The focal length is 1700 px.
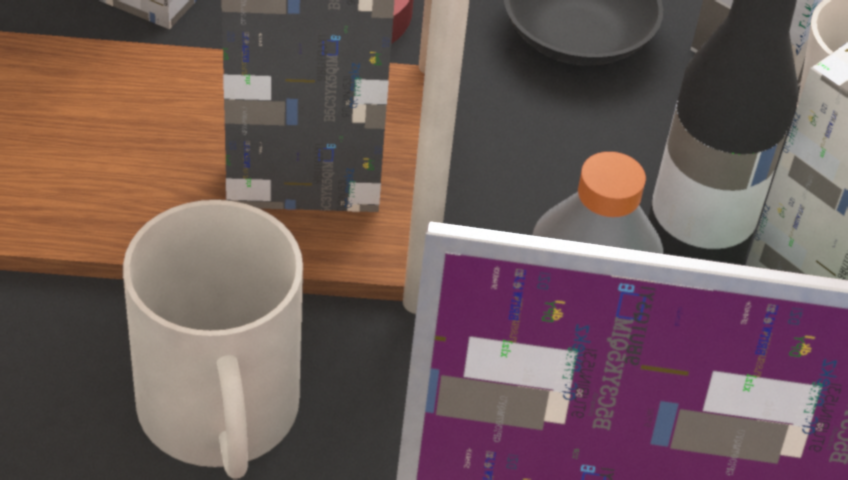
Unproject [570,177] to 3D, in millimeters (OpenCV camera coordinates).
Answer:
(89, -38, 1027)

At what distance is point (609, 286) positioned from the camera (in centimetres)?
70.6

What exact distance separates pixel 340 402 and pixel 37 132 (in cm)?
25.6

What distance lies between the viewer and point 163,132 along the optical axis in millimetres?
1010

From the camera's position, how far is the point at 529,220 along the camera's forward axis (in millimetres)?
1002

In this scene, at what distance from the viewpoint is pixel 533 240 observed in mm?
702

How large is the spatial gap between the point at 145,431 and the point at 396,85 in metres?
0.287

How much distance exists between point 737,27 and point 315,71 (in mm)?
219

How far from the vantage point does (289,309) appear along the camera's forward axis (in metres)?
0.813

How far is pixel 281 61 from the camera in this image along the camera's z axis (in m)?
0.889

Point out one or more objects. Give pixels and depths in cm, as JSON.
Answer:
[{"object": "mug", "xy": [204, 370], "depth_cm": 81.2}]

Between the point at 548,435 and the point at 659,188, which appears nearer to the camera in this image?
the point at 548,435

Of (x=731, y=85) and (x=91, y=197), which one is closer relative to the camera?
(x=731, y=85)

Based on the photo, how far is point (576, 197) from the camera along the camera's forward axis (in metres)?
0.813

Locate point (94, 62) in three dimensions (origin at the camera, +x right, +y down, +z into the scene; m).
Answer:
(-0.203, -0.109, 1.045)

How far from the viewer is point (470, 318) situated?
72.4 cm

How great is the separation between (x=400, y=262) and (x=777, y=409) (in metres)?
0.283
